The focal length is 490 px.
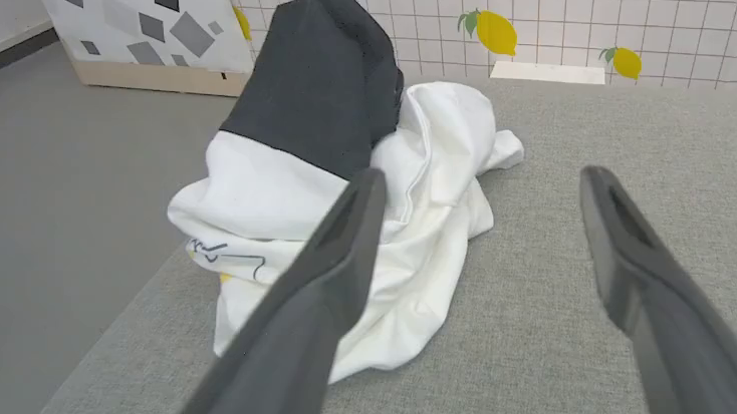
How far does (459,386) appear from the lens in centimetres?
24.4

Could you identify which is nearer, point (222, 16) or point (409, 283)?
point (409, 283)

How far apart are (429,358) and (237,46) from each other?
3.579ft

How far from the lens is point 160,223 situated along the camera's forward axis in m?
1.02

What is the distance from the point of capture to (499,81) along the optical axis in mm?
468

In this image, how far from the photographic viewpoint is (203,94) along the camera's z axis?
1359 mm

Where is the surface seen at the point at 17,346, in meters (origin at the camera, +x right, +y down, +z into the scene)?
(-0.532, 0.210, 0.873)

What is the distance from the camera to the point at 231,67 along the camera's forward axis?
124.5cm

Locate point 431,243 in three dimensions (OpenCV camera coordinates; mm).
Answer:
(32, 18, 255)

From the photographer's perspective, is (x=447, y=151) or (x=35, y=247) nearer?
(x=447, y=151)

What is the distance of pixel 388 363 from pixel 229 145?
0.14 meters

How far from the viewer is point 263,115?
11.29 inches

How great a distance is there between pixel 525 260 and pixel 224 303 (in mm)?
165

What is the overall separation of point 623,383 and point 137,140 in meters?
1.26

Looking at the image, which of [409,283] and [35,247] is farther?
[35,247]

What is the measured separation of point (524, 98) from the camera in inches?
17.10

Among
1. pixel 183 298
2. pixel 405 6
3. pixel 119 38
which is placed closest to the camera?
pixel 183 298

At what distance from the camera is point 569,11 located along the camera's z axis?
0.85 meters

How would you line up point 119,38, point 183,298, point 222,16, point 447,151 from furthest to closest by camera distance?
point 119,38, point 222,16, point 183,298, point 447,151

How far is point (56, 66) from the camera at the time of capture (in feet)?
5.52

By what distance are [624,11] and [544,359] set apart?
805 mm

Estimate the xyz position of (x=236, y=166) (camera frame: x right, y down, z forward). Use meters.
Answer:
(-0.070, -0.023, 0.281)

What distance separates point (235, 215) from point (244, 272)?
3.0 centimetres
